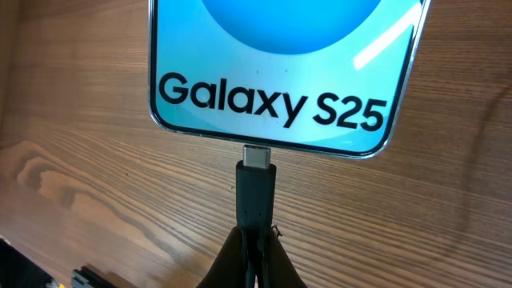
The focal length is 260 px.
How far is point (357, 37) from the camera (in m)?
0.063
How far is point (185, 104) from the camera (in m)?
0.071
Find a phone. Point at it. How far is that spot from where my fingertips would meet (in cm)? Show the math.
Where the fingertips would meet: pixel (252, 238), depth ≈ 9.5 cm
Phone: pixel (280, 73), depth ≈ 6.7 cm
Ahead = object depth - fingertip depth = 6.7 - 9.5 = -2.8 cm
Right of the fingertips ≈ 0.7 cm
Down from the fingertips ≈ -5.3 cm
Total distance = √(ahead² + right² + down²) = √((-2.8)² + 0.7² + (-5.3)²) = 6.0 cm
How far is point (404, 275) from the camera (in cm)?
24.6
